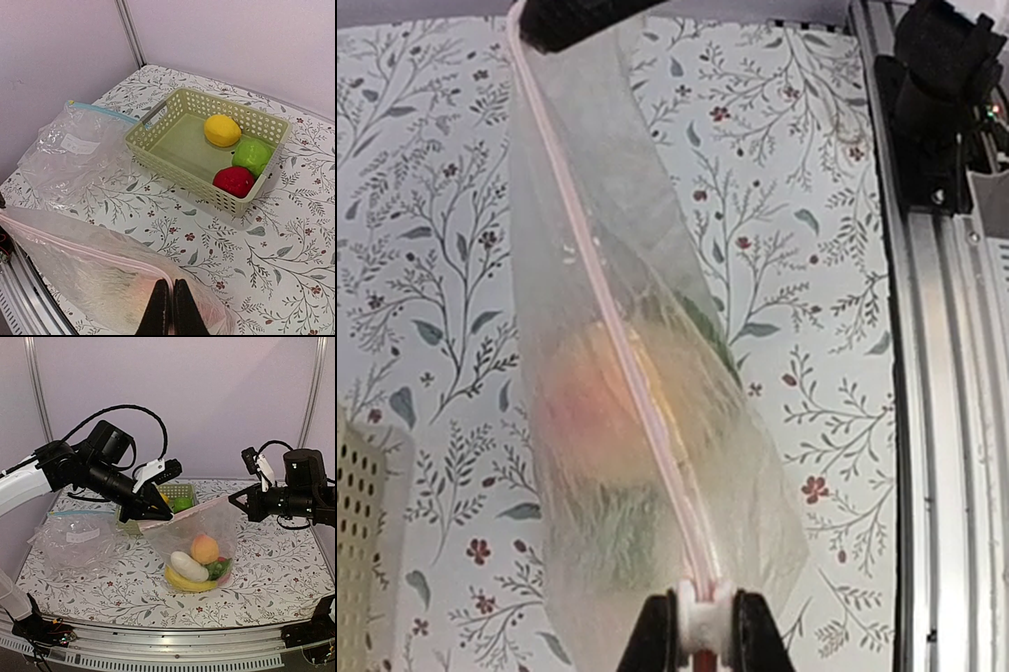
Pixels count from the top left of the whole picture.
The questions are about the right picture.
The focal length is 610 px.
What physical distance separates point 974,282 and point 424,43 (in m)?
0.609

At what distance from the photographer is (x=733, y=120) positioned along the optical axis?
530 mm

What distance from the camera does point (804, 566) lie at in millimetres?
373

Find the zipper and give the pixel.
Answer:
(604, 307)

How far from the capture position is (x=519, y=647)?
353 millimetres

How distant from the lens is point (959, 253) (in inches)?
18.36

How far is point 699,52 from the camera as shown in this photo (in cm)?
57.1

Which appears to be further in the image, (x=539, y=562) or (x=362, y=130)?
(x=362, y=130)

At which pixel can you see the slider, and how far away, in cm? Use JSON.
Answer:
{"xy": [705, 619], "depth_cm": 9.2}

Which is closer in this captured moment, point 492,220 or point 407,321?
point 407,321

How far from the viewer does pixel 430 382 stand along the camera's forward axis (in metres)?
0.429

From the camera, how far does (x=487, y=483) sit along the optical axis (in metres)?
0.399

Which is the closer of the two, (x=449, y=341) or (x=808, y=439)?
(x=808, y=439)

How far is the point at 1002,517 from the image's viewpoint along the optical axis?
14.88 inches

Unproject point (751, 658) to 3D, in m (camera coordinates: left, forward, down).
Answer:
(-0.010, 0.074, 0.043)

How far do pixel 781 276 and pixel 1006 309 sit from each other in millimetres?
189

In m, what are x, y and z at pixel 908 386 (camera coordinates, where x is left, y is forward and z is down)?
(-0.170, 0.422, 0.038)

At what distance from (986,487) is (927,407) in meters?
0.073

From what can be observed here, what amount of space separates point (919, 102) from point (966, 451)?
0.283 m
